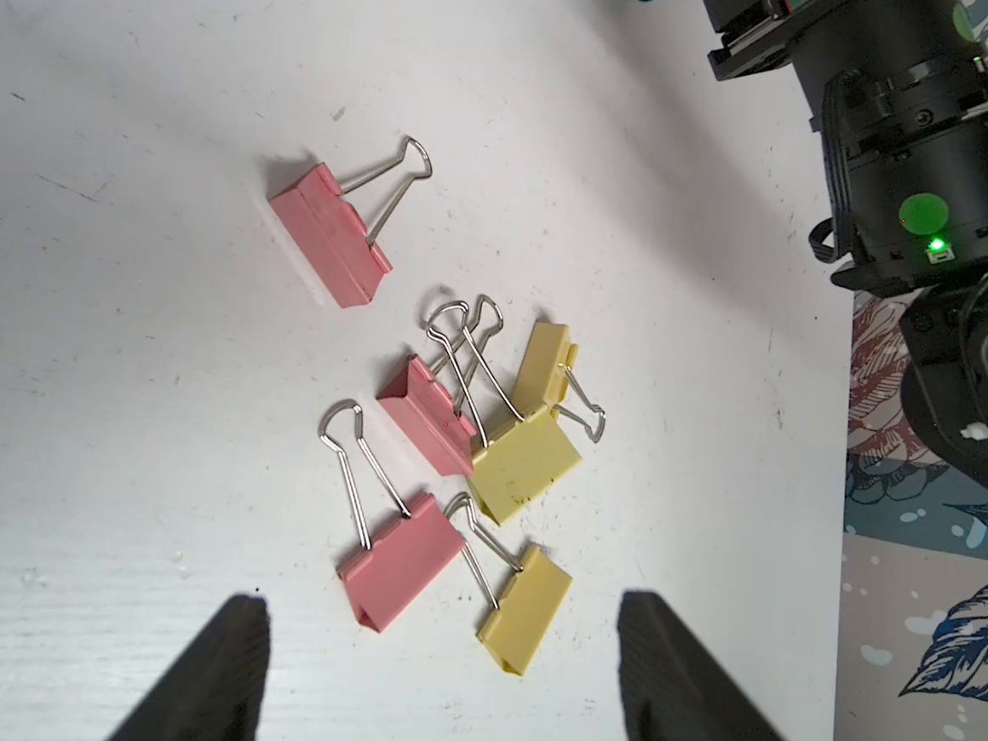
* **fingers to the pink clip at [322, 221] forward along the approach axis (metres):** 0.15
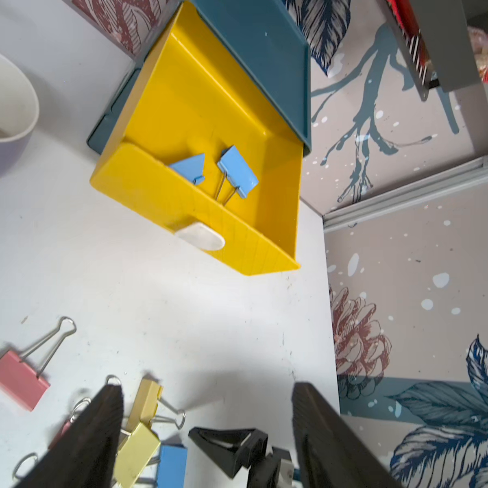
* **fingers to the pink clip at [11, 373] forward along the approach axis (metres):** 0.11
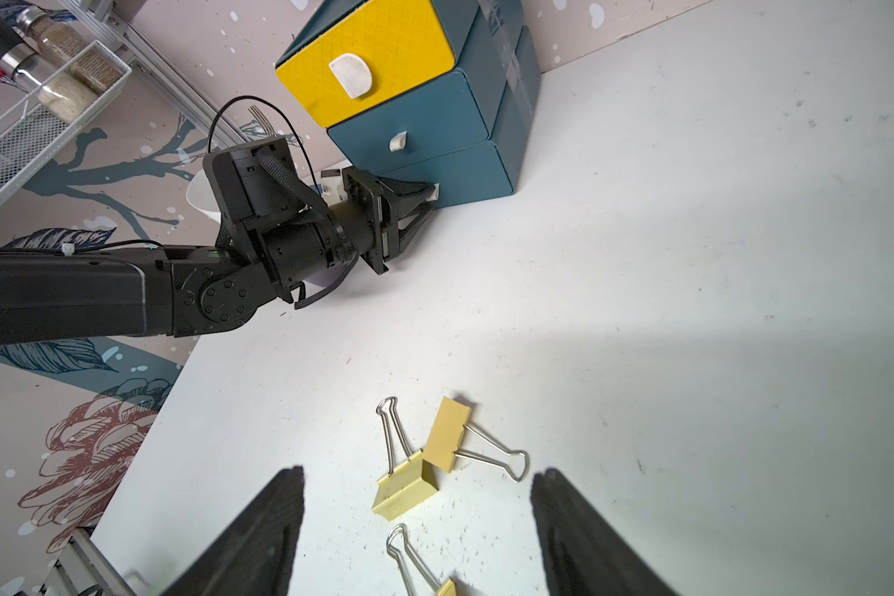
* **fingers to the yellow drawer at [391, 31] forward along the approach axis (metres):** 0.28
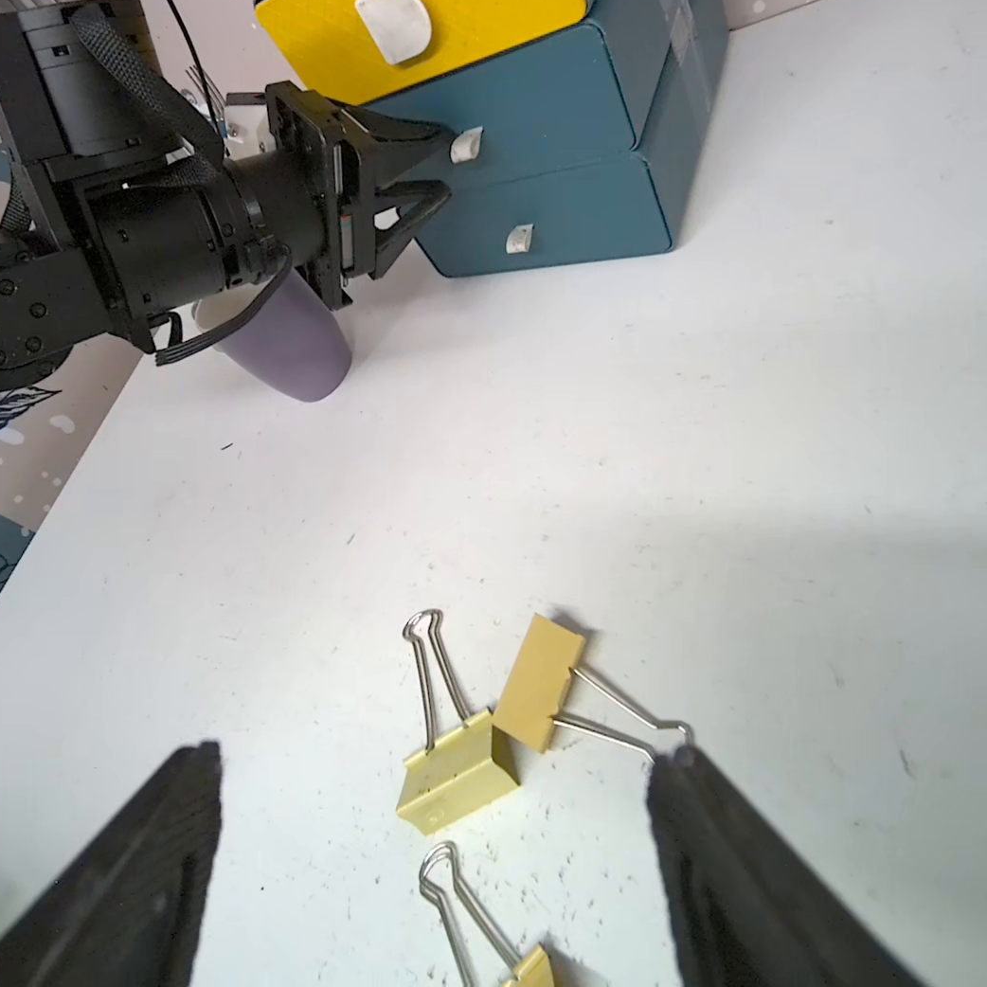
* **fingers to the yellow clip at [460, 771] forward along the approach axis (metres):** 0.12
